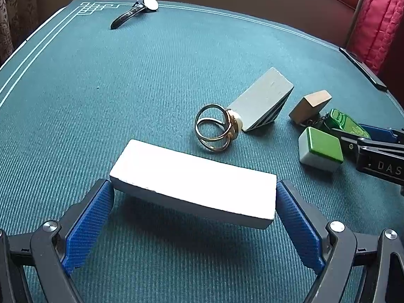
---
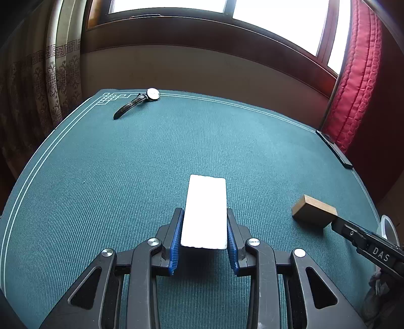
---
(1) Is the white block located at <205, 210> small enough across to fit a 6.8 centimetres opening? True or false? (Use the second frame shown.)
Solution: true
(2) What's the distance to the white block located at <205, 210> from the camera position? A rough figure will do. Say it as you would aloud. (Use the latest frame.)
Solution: ten centimetres
